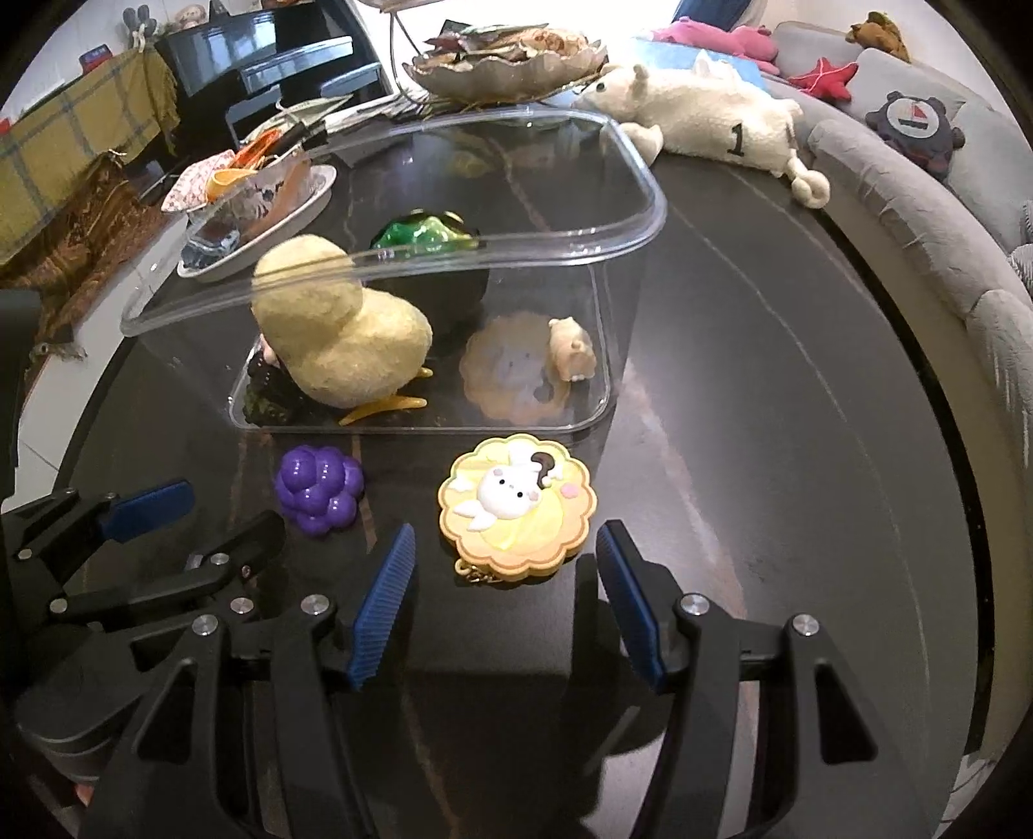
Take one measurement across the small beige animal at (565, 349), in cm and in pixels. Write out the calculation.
Physical span ~ 1.4 cm
Opposite edges: (550, 354), (591, 343)
Span in the image = sqrt((591 - 550)**2 + (354 - 343)**2) = 42 px
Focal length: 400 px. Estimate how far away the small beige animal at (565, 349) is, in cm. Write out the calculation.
Depth = focal length * physical span / span in the image = 400 * 1.4 / 42 = 13.3 cm
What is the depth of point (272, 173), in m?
0.186
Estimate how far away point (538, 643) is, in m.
0.124
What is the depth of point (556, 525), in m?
0.132
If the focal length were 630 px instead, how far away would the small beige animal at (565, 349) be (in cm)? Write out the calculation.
Depth = focal length * physical span / span in the image = 630 * 1.4 / 42 = 21.0 cm
